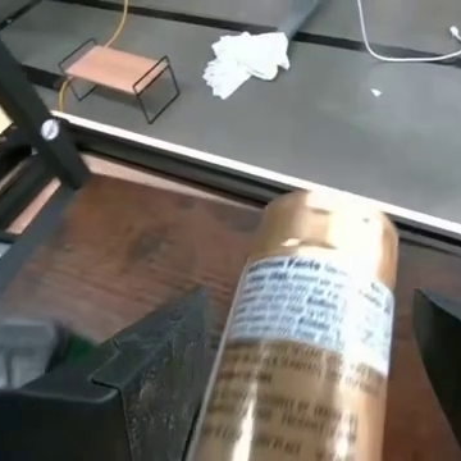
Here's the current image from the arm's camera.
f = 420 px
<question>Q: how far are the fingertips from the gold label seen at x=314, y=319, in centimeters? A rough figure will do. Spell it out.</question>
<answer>Two centimetres.</answer>
